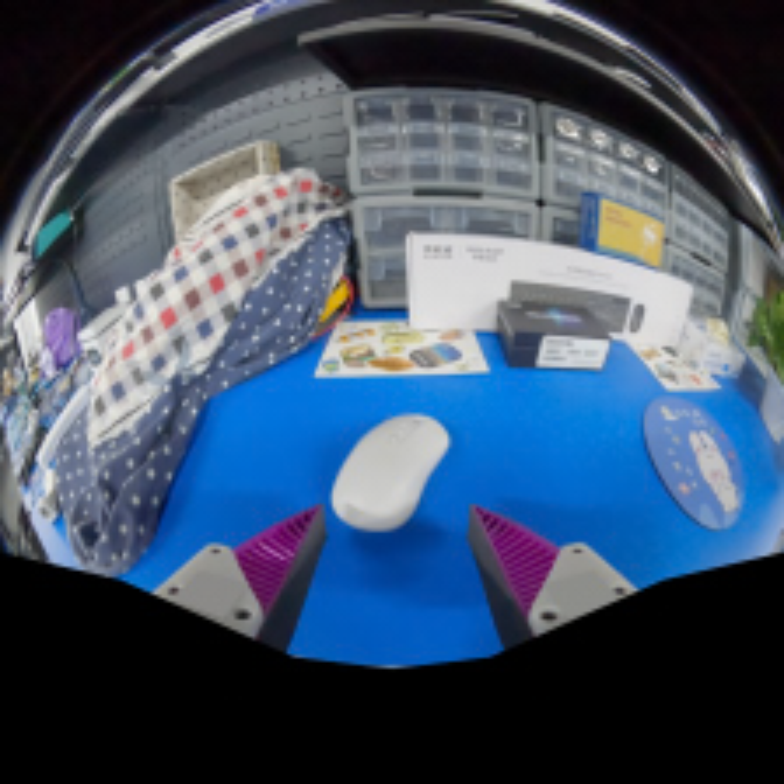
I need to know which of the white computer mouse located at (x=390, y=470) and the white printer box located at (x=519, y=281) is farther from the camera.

The white printer box is further.

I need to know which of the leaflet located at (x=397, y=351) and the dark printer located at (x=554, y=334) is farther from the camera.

The leaflet is further.

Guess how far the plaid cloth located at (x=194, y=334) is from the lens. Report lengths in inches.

The camera is 12 in from the plaid cloth located at (x=194, y=334).

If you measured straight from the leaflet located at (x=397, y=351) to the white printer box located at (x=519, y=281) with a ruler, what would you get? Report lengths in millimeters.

They're about 196 mm apart.

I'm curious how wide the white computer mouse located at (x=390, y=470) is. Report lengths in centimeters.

It's about 6 cm across.

